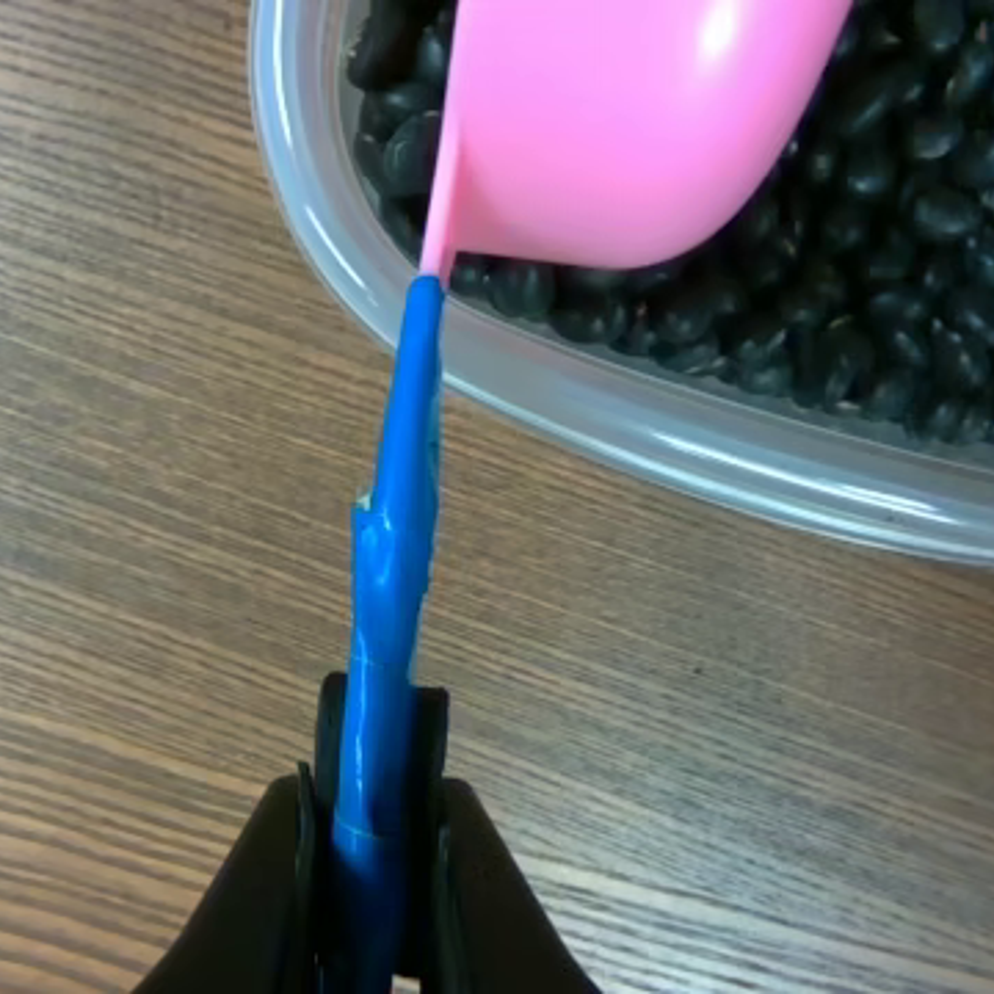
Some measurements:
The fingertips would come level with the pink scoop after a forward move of 5 centimeters.
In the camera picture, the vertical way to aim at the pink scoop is up.
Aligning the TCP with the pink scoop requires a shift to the right.
